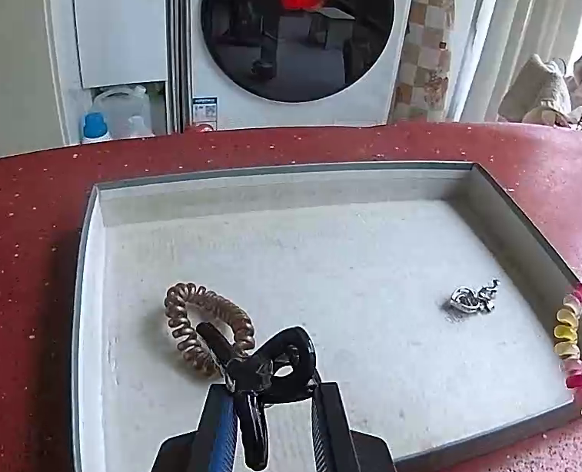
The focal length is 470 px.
Quick sanity check: the spot at pixel x=441, y=32 more than 90 cm out from the camera?
yep
Give an estimate of the distance between the spot at pixel x=303, y=0 and the spot at pixel x=293, y=10. Report lengths in cm.
3.6 cm
Depth to the spot at pixel x=21, y=199, please. Report lengths in cm.
33.5 cm
Of the two, the spot at pixel x=160, y=159 and the spot at pixel x=303, y=0, which is closest to the camera?
the spot at pixel x=160, y=159
What's the camera depth reading for the spot at pixel x=525, y=323? Report lengths in cm.
27.6 cm
Where along the depth axis is the spot at pixel x=293, y=10, counting from the camera? Report lengths in cm.
109.9 cm
